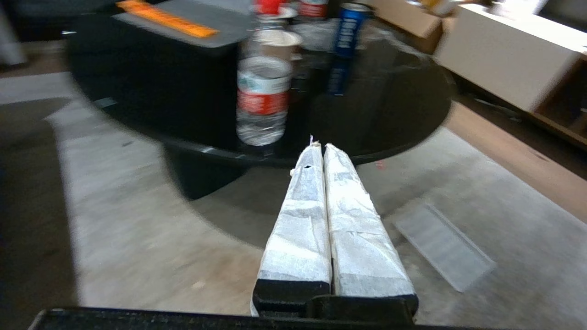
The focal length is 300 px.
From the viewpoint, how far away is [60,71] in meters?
1.266

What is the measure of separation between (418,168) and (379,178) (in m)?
0.196

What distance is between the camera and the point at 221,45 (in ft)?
2.310

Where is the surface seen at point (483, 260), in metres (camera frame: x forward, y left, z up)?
(0.891, -0.575, -0.272)

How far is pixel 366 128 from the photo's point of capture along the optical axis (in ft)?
1.788

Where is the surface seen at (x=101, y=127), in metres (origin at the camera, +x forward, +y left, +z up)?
(1.066, 0.693, 0.156)

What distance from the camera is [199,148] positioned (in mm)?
442

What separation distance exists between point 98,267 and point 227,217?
0.336m

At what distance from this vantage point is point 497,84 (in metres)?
1.517

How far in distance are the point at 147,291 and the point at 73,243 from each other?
245 millimetres

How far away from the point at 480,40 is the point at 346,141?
4.862ft

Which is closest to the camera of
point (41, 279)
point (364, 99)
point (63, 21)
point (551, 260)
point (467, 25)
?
point (364, 99)

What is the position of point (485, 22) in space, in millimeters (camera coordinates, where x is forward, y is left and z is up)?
(1473, -965, 742)

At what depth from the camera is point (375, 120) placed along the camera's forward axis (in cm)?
57.0

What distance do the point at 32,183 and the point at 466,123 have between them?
5.823ft

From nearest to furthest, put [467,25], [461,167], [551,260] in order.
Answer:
[551,260], [461,167], [467,25]

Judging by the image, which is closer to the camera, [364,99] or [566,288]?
[364,99]

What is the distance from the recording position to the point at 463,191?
1.108 m

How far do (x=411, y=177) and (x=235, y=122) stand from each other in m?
0.829

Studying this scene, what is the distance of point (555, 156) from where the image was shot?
139.1 cm

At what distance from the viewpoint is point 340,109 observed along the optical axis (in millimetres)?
581

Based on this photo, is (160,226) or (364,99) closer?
(364,99)

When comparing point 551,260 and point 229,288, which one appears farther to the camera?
point 551,260
